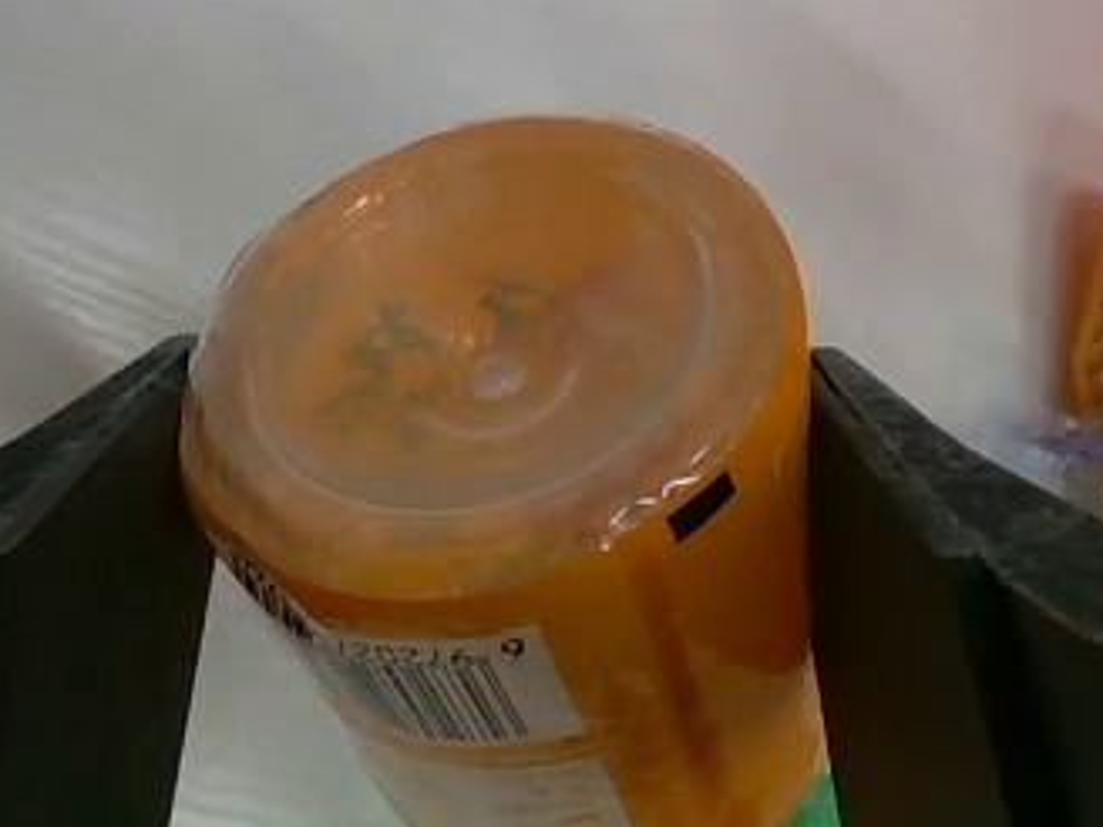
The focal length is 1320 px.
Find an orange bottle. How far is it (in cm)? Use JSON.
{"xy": [499, 418], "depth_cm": 11.5}
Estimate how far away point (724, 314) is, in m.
0.117
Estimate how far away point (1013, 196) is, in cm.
43.5
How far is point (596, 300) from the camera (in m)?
0.122
